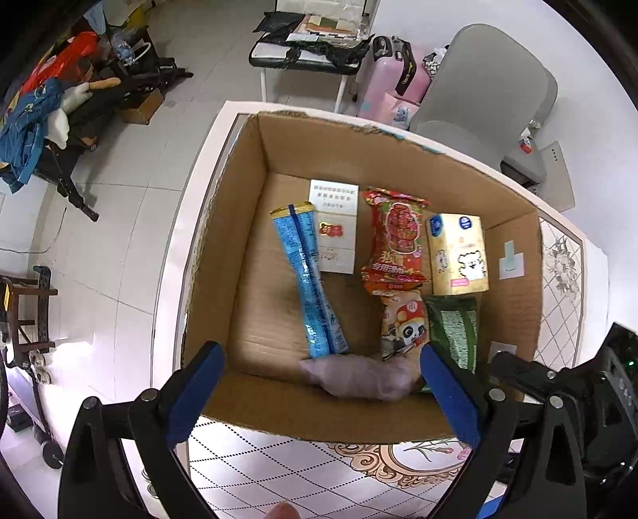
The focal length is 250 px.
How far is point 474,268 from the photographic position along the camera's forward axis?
0.235m

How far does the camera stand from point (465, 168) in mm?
191

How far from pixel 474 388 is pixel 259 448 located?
288 millimetres

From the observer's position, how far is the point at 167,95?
0.998m

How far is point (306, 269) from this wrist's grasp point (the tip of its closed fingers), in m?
0.105

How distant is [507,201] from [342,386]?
0.272 metres

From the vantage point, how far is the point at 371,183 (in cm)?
26.0

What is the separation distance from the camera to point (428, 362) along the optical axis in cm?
9.8

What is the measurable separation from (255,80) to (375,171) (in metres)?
1.354

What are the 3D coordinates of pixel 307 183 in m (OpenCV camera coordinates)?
(-0.015, -0.105, 0.278)

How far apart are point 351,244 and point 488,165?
0.767 m

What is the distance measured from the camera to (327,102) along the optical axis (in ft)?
3.517

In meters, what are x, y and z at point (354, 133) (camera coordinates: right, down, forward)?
(0.030, -0.118, 0.186)

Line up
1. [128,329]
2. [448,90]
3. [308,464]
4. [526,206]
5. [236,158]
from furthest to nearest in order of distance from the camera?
[128,329] → [448,90] → [308,464] → [526,206] → [236,158]

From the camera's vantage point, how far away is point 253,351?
250 mm

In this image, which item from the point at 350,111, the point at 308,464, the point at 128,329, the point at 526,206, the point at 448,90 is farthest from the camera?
the point at 350,111

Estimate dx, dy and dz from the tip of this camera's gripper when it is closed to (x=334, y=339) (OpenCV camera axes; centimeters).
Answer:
(1.5, 3.5, 11.1)

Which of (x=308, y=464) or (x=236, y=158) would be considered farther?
(x=308, y=464)

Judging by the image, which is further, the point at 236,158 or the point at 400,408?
the point at 400,408

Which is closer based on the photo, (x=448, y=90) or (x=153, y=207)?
(x=448, y=90)

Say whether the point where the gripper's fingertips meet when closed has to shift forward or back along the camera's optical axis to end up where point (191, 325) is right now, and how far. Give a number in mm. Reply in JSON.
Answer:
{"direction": "forward", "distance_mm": 26}

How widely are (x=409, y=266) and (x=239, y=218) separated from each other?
184 millimetres

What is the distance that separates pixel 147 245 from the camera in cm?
91.2

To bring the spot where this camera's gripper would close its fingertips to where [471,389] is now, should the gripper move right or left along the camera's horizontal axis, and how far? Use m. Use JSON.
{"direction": "right", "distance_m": 0.054}

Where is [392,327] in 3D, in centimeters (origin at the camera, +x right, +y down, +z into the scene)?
(7.1, 5.5, 22.7)

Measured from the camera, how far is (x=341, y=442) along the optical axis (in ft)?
0.472

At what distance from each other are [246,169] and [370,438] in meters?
0.249
